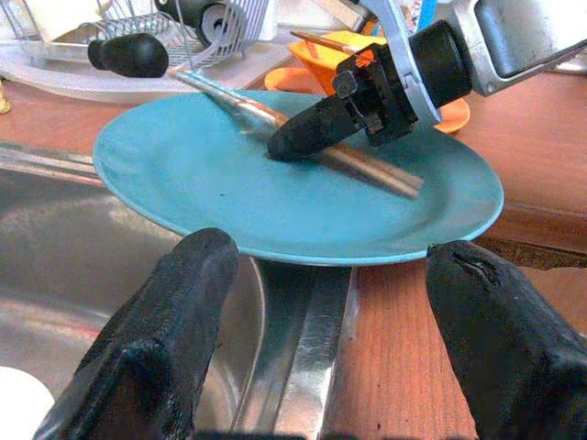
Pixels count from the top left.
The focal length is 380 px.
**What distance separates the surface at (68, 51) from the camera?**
16.1 in

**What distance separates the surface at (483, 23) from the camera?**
7.4 in

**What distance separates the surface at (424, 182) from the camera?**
9.3 in

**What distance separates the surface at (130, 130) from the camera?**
9.0 in

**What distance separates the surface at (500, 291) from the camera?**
2.8 in

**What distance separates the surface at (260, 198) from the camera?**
8.9 in

